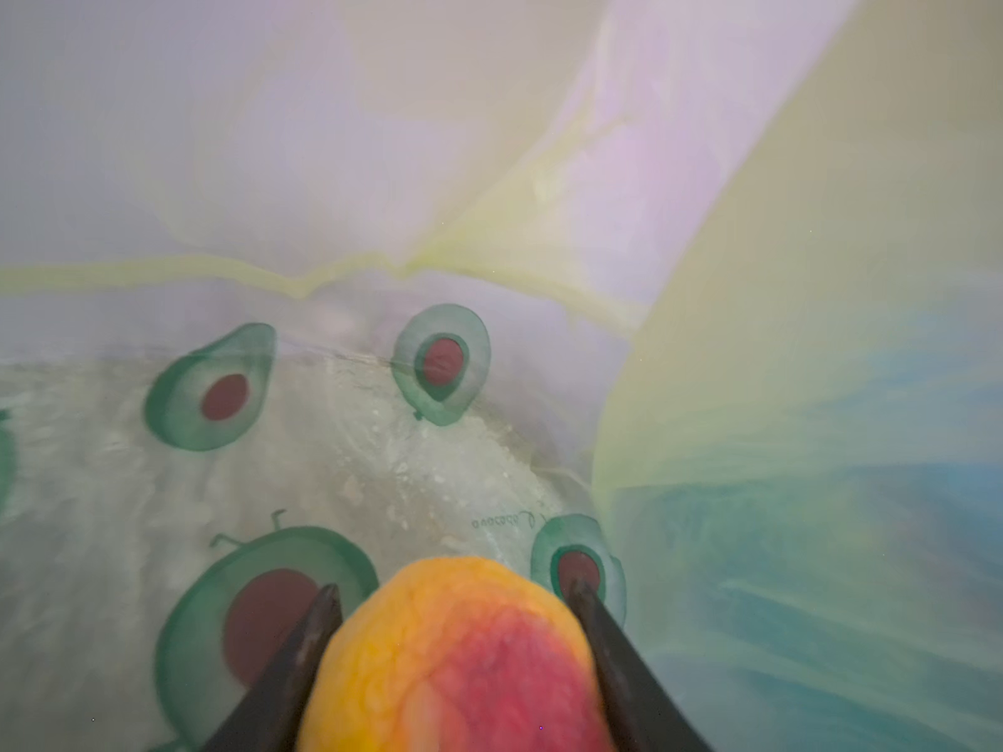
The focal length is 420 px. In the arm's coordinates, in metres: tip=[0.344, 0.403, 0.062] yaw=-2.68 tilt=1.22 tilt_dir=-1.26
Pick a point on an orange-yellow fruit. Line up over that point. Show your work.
Orange-yellow fruit: at (439, 700)
Going straight down, the gripper lands at: (443, 607)
Offset right in the image ≈ -0.011 m
Offset up in the image ≈ -0.018 m
Image right, in the arm's axes = (cos(yaw), sin(yaw)) = (cos(-2.68), sin(-2.68)) = (-0.895, -0.445)
Image up, in the arm's axes = (-sin(yaw), cos(yaw)) = (0.445, -0.895)
Move = offset right × image right + offset up × image up = -0.011 × (-0.895, -0.445) + (-0.018) × (0.445, -0.895) = (0.002, 0.021) m
Target = tip + move = (0.344, 0.403) + (0.002, 0.021) = (0.346, 0.424) m
Distance to move = √(0.002² + 0.021²) = 0.021 m
Lined up already (within 0.02 m)? 0.021 ≥ 0.02, so no
